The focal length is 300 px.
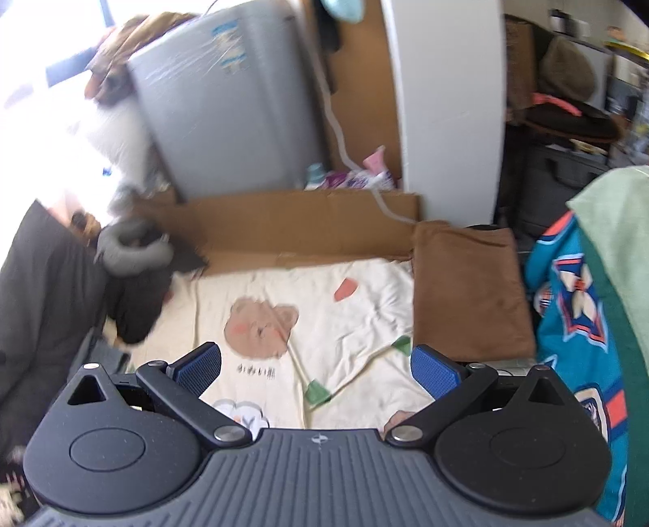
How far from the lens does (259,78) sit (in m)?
0.641

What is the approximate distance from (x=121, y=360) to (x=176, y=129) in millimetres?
718

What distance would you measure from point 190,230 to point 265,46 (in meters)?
0.690

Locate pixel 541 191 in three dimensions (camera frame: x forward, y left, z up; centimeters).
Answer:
(71.6, -66.5, 25.8)

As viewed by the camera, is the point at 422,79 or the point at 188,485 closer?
the point at 188,485

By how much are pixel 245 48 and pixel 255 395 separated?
84.3cm

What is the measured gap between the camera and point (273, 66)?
0.660 metres

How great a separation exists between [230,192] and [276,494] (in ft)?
3.150

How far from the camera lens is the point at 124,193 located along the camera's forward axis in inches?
33.39

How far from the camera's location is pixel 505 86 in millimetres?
459

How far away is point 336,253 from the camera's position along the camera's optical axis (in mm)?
916

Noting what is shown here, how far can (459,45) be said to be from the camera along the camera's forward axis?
1.384ft

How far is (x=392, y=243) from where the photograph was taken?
2.689 feet

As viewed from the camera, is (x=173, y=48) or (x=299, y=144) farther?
(x=299, y=144)

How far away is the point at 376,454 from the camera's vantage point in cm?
5.2

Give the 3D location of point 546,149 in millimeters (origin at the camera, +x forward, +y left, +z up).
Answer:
(659, -669, 381)

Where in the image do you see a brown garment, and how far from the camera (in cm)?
[466,287], 59.8 cm

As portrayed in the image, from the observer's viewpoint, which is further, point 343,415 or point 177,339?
point 177,339
